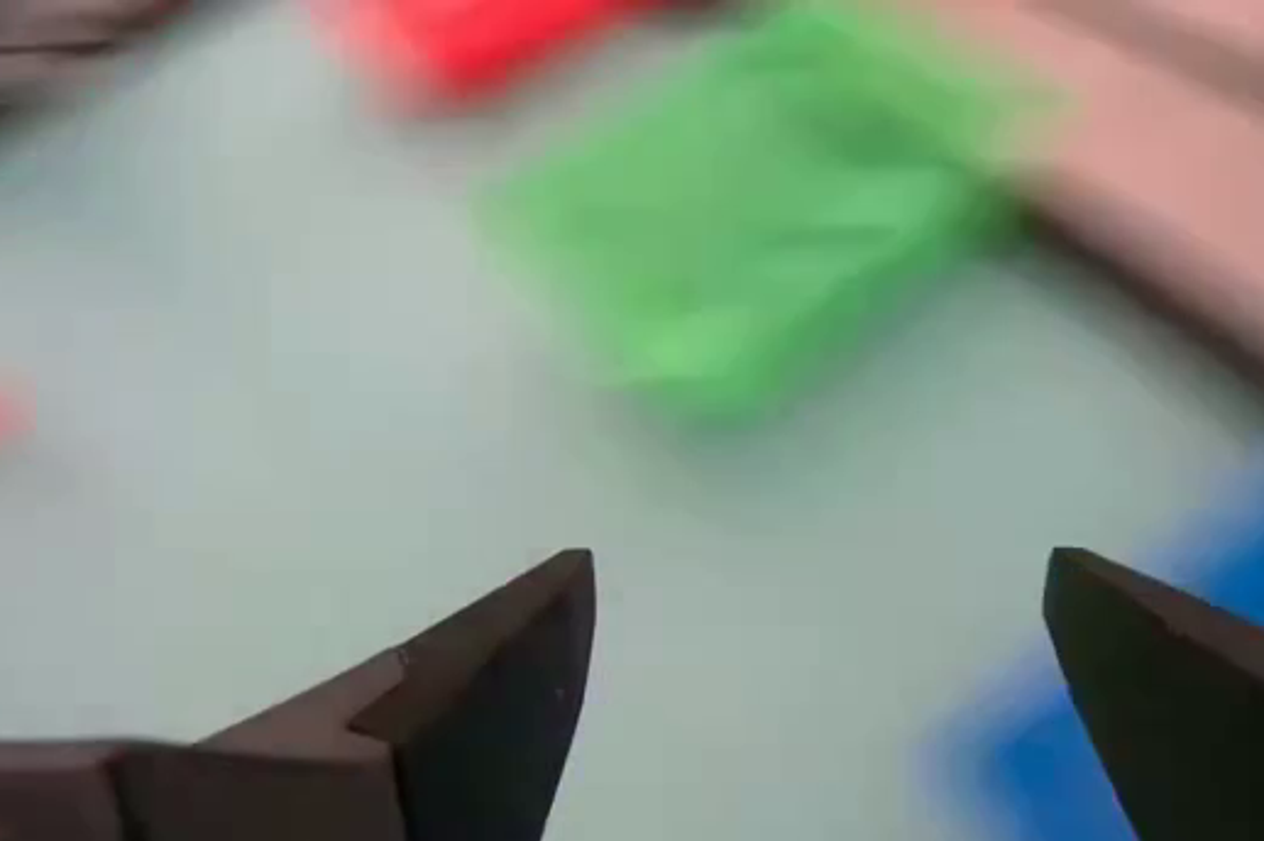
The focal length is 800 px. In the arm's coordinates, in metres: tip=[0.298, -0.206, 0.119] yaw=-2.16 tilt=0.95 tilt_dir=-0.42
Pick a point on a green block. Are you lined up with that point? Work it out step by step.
Green block: at (732, 223)
Spot straight below the gripper: (884, 753)
Gap right in the image ≈ -0.040 m
Gap up in the image ≈ 0.193 m
Image right, in the arm's axes = (cos(yaw), sin(yaw)) = (cos(-2.16), sin(-2.16)) = (-0.556, -0.831)
Image up, in the arm's axes = (-sin(yaw), cos(yaw)) = (0.831, -0.556)
Move = gap right × image right + gap up × image up = -0.040 × (-0.556, -0.831) + 0.193 × (0.831, -0.556) = (0.183, -0.074) m
Target = tip + move = (0.298, -0.206) + (0.183, -0.074) = (0.481, -0.280) m
Distance to move = √(0.183² + (-0.074)²) = 0.197 m
Lined up (within 0.02 m)? 0.197 ≥ 0.02, so no
